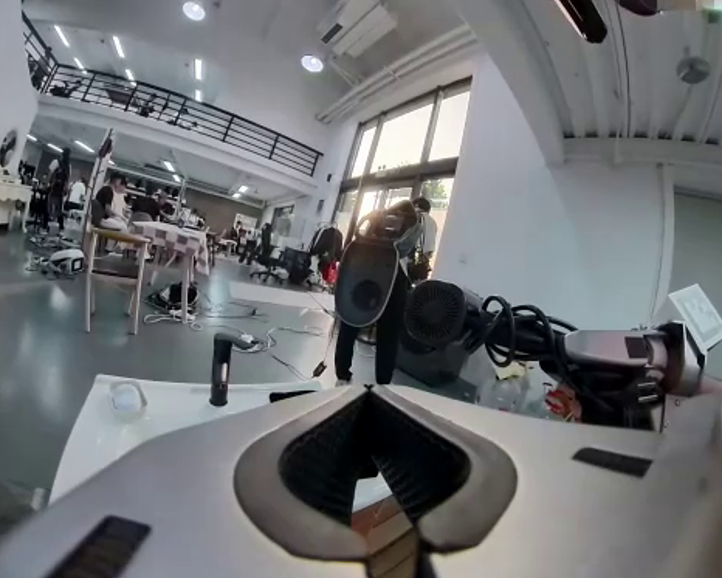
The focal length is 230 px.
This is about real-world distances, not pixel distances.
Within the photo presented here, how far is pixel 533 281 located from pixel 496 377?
115.9 cm

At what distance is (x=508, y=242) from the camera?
2204 millimetres

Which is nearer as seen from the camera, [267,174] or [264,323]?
[264,323]

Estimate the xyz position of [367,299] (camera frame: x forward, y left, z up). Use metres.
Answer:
(1.266, -0.037, -0.059)

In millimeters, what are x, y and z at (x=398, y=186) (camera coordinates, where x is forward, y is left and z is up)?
(4100, -704, 1921)

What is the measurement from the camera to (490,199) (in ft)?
7.825

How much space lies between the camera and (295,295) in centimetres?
418.2

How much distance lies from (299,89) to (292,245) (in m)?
4.543

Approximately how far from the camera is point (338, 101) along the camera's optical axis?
505.5 cm

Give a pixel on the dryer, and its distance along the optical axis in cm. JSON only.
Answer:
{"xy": [448, 329], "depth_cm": 24.5}

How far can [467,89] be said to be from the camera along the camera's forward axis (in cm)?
305.0

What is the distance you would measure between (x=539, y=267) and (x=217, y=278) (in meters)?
4.560

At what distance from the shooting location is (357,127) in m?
5.553

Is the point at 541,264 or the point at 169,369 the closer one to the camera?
the point at 169,369

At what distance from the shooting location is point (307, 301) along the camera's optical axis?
399.3 centimetres

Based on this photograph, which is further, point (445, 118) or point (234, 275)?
point (234, 275)

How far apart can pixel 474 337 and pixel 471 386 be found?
224.1 cm

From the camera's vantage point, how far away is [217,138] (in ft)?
14.849
